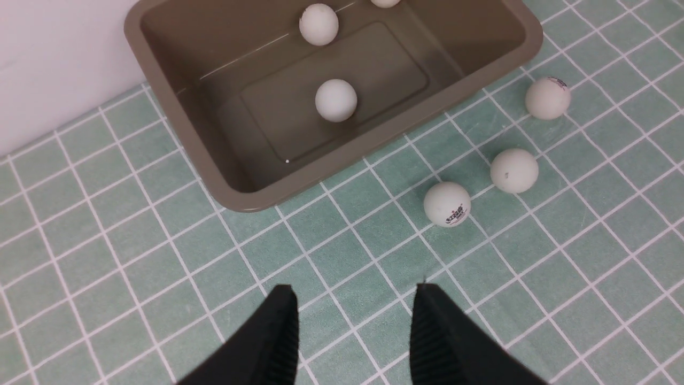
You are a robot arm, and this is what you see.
[INFO] required jaw opening for the ball located at x=447, y=198 (cm): 3.9
